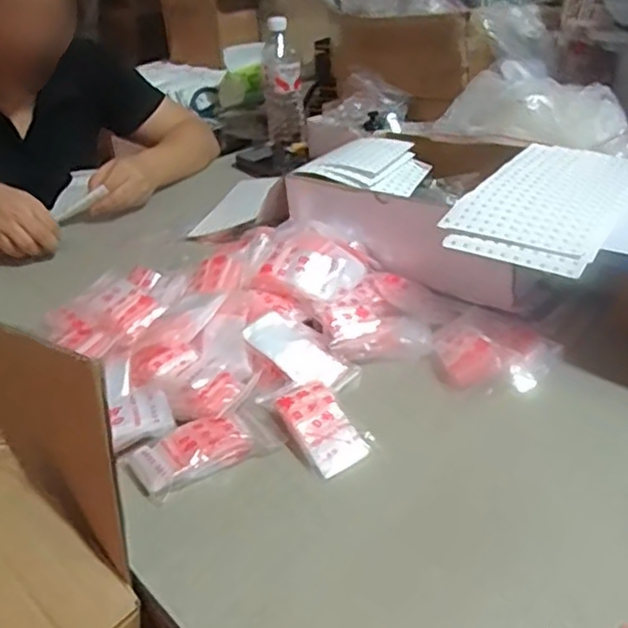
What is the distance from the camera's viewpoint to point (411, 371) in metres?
0.601

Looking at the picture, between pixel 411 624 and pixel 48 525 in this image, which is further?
pixel 48 525

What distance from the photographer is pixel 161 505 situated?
0.488 meters

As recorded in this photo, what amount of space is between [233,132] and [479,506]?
3.569 ft

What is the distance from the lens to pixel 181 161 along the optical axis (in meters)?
1.063

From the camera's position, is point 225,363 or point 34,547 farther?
point 225,363

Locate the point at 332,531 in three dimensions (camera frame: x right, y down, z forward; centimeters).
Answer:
(1.3, 15.1, 46.1)

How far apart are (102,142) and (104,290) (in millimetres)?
607

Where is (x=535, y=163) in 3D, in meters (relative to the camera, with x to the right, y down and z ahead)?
(0.234, -0.158, 0.698)

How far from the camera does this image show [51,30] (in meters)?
1.005

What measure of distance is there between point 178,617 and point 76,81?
934 millimetres

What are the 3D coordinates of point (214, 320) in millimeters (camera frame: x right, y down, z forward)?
(-94, 6, 632)

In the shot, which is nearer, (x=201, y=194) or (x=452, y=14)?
(x=452, y=14)

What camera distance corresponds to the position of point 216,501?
1.617 feet

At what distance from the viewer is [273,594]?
0.420 meters

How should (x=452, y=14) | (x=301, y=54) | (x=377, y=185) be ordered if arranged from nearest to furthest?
(x=377, y=185) < (x=452, y=14) < (x=301, y=54)

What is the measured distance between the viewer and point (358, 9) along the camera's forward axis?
986 mm

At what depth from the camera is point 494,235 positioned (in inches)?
23.27

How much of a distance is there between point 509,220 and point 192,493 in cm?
36.1

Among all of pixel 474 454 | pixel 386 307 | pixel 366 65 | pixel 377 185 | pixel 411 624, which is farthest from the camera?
pixel 366 65

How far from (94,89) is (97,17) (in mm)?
1569

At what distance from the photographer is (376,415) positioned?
1.801ft

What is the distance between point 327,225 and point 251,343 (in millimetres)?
219
